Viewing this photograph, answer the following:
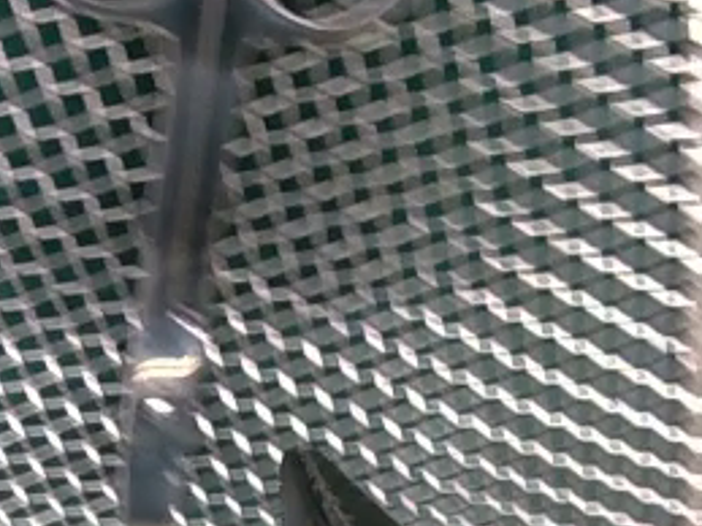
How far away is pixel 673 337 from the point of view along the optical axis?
0.18m

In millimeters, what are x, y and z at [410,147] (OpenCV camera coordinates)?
(8, -16, 158)

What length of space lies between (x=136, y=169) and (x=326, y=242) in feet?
0.10

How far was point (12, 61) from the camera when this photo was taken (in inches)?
5.52

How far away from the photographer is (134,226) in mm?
157

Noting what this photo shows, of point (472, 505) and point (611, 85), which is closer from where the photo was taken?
point (611, 85)

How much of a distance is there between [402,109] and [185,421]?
0.209ft

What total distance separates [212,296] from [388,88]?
0.04m

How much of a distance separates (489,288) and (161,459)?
0.06m

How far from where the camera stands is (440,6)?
148mm

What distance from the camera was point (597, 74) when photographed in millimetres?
157

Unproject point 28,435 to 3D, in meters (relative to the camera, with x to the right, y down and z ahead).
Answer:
(-0.055, 0.029, 0.174)

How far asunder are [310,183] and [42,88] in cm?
4.1

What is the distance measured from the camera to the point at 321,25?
0.478ft

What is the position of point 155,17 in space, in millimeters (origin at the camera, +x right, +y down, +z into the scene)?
(-26, -32, 141)

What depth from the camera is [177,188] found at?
15.5 centimetres

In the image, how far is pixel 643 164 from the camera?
166 mm

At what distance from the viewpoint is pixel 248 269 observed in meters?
0.16

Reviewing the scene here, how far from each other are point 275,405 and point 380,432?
0.02 m
